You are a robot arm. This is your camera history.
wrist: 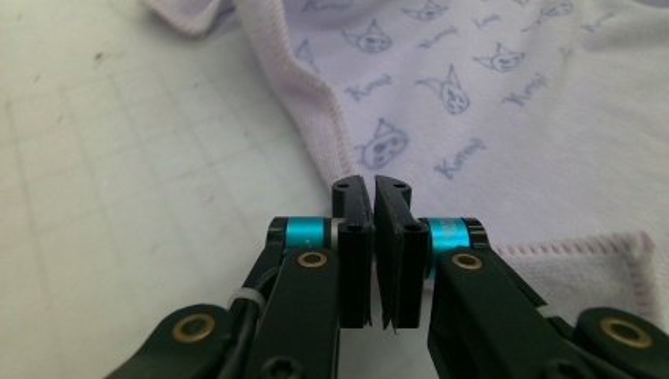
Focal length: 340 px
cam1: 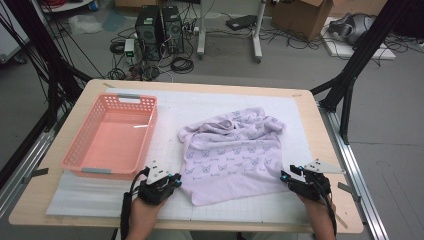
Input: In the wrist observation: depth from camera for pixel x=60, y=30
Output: Roughly 17.4 cm
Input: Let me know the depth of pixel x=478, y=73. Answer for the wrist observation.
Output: Roughly 18.5 cm
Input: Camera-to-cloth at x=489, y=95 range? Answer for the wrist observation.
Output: Roughly 17.5 cm
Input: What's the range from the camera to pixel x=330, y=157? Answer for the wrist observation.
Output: Roughly 12.3 cm
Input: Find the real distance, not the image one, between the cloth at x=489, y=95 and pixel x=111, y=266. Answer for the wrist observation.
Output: Roughly 18.0 cm
